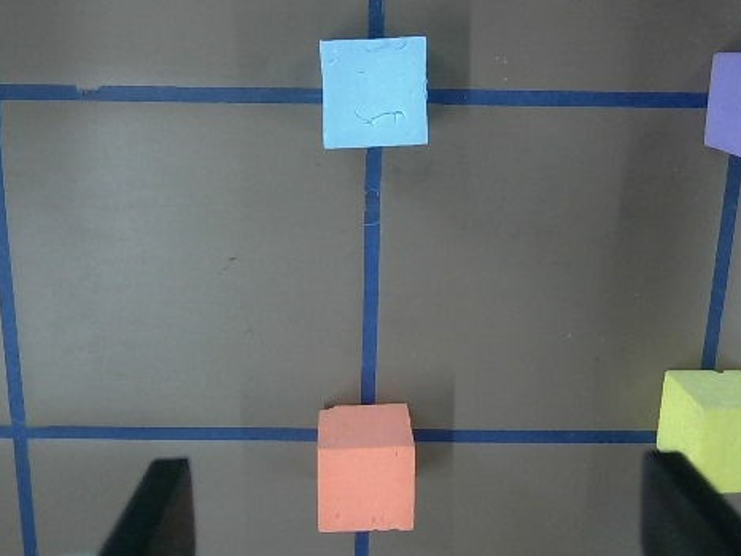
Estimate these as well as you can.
[request] Q: distance between the orange cube at (x=366, y=467) and the yellow cube at (x=724, y=428)?
[A] 34.0 centimeters
[B] 22.6 centimeters
[reply] B
[request] Estimate the orange cube at (x=366, y=467)'s real width, not how big it looks in the image.
[A] 6.2 centimeters
[B] 13.4 centimeters
[reply] A
